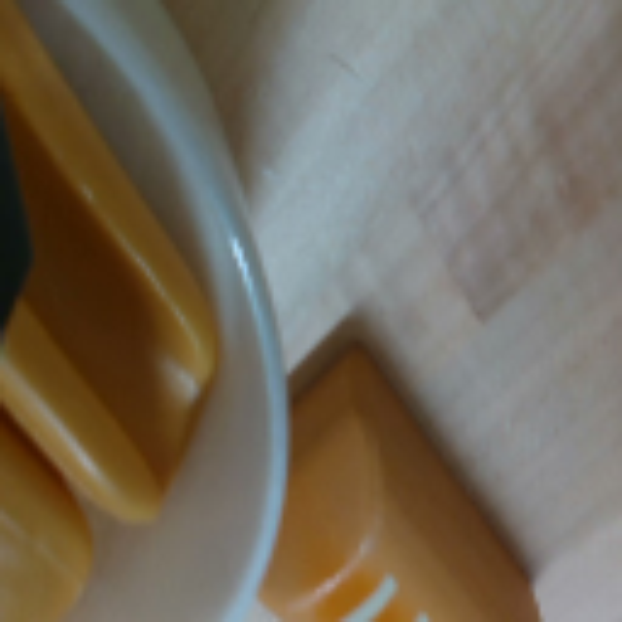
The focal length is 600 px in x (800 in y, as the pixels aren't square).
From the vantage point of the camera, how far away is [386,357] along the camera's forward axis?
154 millimetres

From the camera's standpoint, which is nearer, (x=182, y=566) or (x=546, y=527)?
(x=182, y=566)

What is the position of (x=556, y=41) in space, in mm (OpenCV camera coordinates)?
(50, -41, 124)

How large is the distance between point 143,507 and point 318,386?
0.05 m

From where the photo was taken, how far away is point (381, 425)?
14.7cm

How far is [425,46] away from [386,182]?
2.3cm

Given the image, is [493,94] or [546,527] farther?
[546,527]

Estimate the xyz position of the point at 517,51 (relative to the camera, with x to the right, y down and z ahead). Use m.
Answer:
(0.042, -0.040, 0.124)

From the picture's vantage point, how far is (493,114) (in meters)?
0.13

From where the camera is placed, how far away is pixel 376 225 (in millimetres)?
140

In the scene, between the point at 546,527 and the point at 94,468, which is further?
the point at 546,527

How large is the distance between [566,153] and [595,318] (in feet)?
0.12

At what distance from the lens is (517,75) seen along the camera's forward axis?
0.13 m

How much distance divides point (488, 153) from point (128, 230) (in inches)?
3.06

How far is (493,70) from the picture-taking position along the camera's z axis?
0.13 metres

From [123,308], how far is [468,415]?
0.304 feet

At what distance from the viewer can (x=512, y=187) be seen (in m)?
0.14

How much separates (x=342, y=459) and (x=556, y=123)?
2.89 inches

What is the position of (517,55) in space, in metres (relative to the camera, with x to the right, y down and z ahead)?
(0.042, -0.039, 0.125)

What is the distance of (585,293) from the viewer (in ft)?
0.48

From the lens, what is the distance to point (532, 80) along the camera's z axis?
0.13 meters
